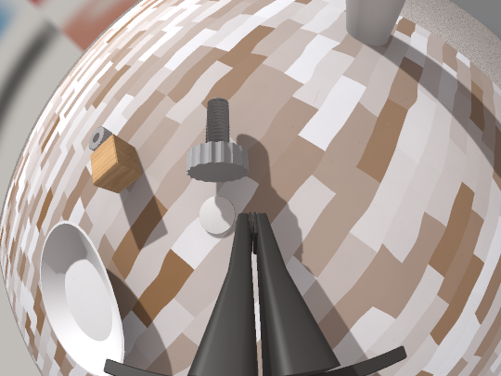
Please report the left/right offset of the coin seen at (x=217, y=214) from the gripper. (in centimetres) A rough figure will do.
left 2 cm
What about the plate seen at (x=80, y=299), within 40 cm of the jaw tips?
yes
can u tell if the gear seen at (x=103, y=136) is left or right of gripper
left
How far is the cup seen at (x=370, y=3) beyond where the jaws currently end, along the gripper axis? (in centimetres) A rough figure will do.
8 cm
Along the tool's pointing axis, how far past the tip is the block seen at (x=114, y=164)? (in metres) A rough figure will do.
0.04 m
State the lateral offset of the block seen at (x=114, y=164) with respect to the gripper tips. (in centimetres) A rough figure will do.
left 10 cm
